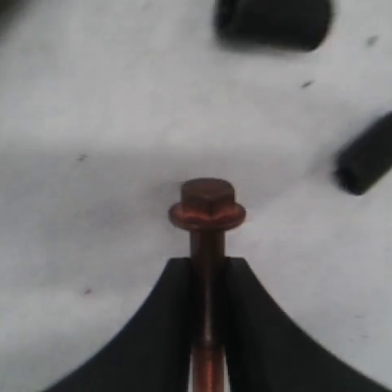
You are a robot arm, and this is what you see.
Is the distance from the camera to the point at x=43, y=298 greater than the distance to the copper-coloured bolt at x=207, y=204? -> Yes
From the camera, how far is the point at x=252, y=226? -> 16.7 centimeters
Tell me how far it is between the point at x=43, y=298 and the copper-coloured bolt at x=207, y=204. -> 7.5 centimeters
